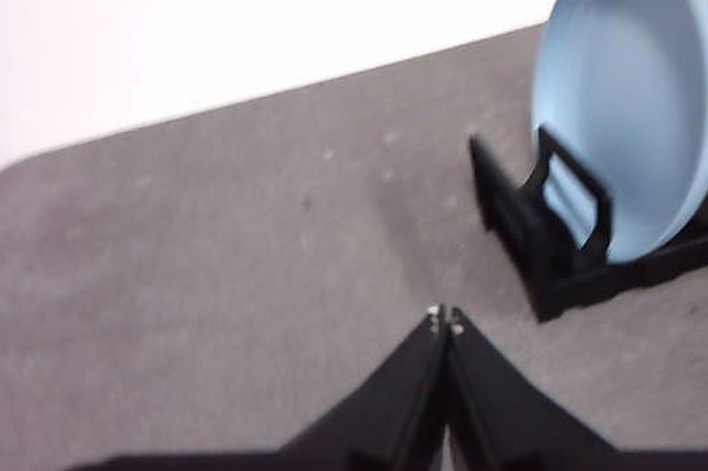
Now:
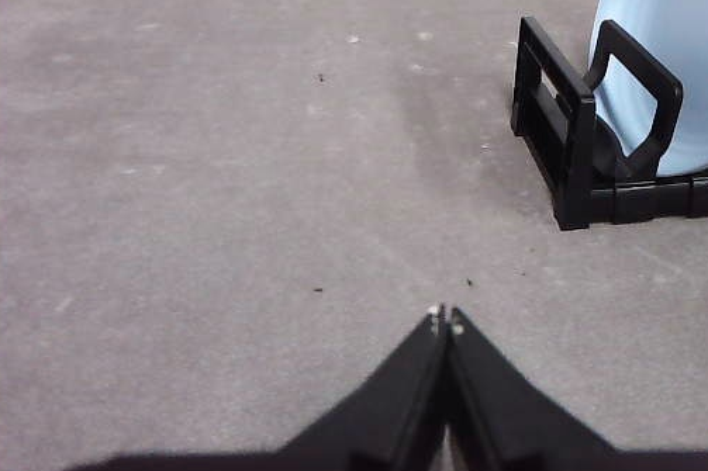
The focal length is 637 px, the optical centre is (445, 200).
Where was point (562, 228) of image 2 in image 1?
[539, 321]
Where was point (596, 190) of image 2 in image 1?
[561, 282]
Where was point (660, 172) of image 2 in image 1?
[610, 261]
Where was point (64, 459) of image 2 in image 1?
out of view
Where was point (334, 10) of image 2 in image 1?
[306, 126]
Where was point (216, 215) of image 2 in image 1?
[242, 371]
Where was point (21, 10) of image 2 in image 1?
[25, 186]
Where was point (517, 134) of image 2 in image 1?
[488, 229]
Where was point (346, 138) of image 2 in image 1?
[340, 265]
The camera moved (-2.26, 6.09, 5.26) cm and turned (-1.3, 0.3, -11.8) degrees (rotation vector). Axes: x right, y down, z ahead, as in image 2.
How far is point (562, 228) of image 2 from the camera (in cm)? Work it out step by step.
Match in image 1: (539, 321)
Lens distortion: small
Without the rotation = (539, 321) rotated by (1.3, -0.3, 11.8) degrees = (510, 322)
Parallax in y = 322 - 228 = 94 px
Pixels from centre = 322 - 200 = 122 px
Depth = (focal length * move down - pixels from centre * move ahead) / parallax = (637 * 6.09 - 122 * 5.26) / 94 = (3879.33 - 641.72) / 94 = 3237.61 / 94 = 34.4 cm
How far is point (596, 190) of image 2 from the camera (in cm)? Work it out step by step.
Match in image 1: (561, 282)
Lens distortion: small
Without the rotation = (561, 282) rotated by (1.3, -0.3, 11.8) degrees = (540, 289)
Parallax in y = 289 - 190 = 99 px
Pixels from centre = 289 - 200 = 89 px
Depth = (focal length * move down - pixels from centre * move ahead) / parallax = (637 * 6.09 - 89 * 5.26) / 99 = (3879.33 - 468.14) / 99 = 3411.19 / 99 = 34.5 cm
